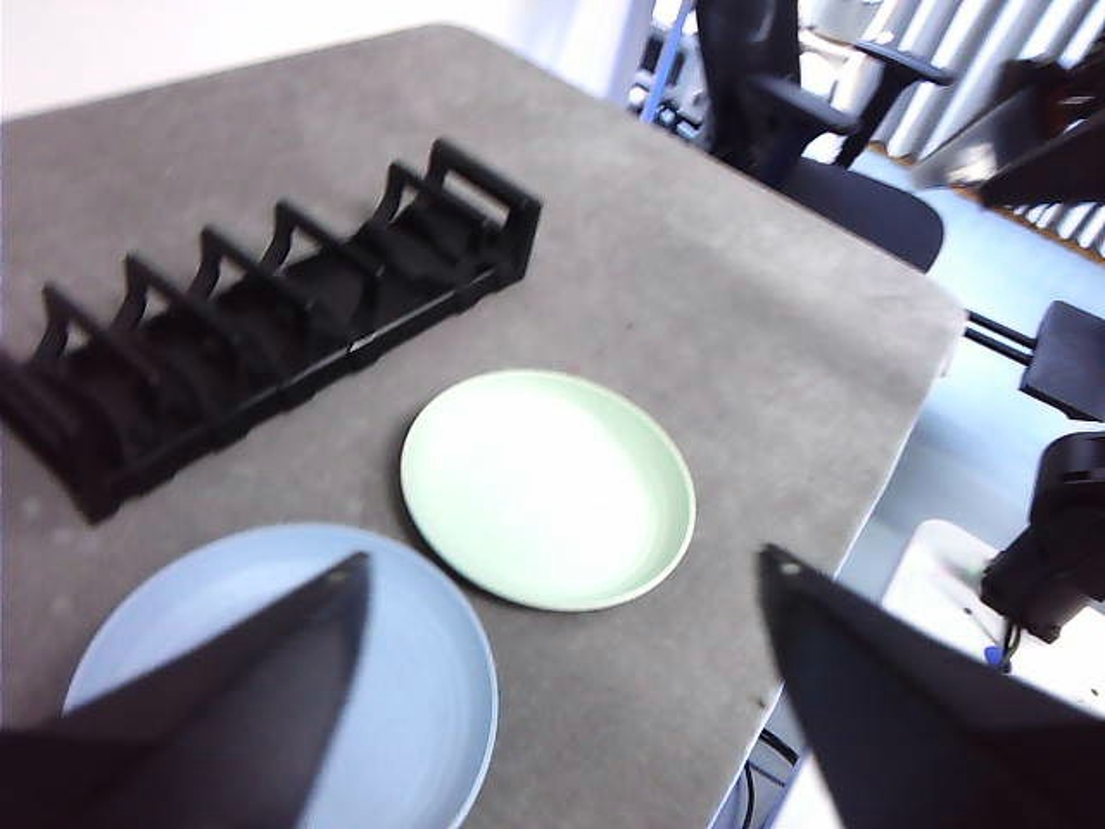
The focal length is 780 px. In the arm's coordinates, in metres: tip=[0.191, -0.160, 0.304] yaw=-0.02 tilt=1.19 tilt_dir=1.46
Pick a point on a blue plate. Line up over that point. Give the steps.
Blue plate: at (406, 691)
Spot straight below the gripper: below the image
Offset right in the image ≈ -0.025 m
Offset up in the image ≈ 0.126 m
Image right, in the arm's axes = (cos(yaw), sin(yaw)) = (cos(-0.02), sin(-0.02)) = (1.000, -0.020)
Image up, in the arm's axes = (-sin(yaw), cos(yaw)) = (0.020, 1.000)
Move = offset right × image right + offset up × image up = -0.025 × (1.000, -0.020) + 0.126 × (0.020, 1.000) = (-0.022, 0.127) m
Target = tip + move = (0.191, -0.160) + (-0.022, 0.127) = (0.169, -0.033) m
Distance to move = √((-0.022)² + 0.127²) = 0.129 m
Lined up before moving (within 0.02 m)? 0.129 ≥ 0.02, so no
